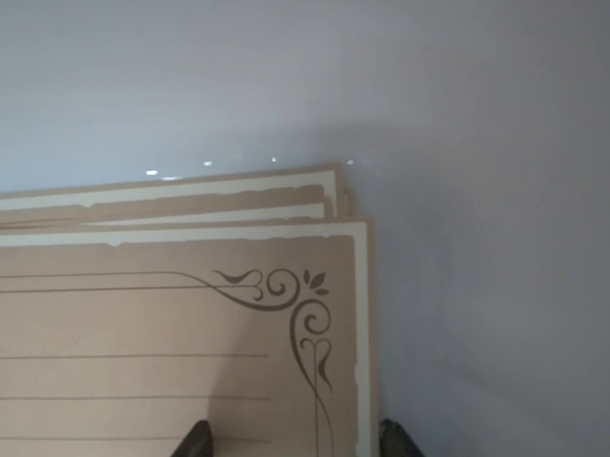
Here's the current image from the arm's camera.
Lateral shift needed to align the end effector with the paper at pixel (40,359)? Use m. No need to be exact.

left by 0.08

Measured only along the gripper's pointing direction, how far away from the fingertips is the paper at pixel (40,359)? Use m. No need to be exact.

0.01

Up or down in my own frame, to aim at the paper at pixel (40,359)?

up

